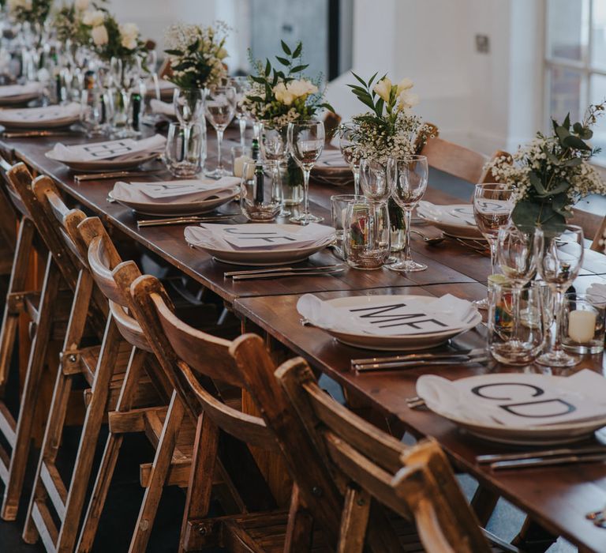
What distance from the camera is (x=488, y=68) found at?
7.44 m

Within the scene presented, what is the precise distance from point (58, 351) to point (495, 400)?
233cm

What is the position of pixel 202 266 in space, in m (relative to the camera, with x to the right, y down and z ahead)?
(-0.23, -0.02, 2.32)

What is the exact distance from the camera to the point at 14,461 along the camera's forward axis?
3059 mm

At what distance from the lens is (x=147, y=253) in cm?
450

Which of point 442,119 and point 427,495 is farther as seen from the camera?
point 442,119

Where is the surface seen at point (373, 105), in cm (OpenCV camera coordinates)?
(17, -41, 245)

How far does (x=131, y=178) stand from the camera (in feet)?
10.9

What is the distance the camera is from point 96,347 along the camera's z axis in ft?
9.71

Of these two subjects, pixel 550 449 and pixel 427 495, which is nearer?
pixel 427 495

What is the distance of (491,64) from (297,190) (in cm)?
481

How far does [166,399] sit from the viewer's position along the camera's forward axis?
2.43 meters

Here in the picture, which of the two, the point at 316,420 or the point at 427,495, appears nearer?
the point at 427,495

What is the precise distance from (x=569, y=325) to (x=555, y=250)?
0.45ft

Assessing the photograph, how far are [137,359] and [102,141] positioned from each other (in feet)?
5.92

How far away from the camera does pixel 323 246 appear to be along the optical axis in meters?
2.33

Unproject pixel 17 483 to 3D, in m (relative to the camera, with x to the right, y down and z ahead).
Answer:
(-0.84, 0.61, 3.04)

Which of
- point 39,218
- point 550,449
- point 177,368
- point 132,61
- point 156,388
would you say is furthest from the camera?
point 132,61

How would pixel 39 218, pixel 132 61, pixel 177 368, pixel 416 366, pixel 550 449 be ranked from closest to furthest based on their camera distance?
pixel 550 449, pixel 416 366, pixel 177 368, pixel 39 218, pixel 132 61

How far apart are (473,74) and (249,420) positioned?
20.9 feet

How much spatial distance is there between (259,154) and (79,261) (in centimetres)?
64

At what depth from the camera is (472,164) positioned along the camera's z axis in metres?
3.42

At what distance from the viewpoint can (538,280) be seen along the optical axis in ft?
5.94
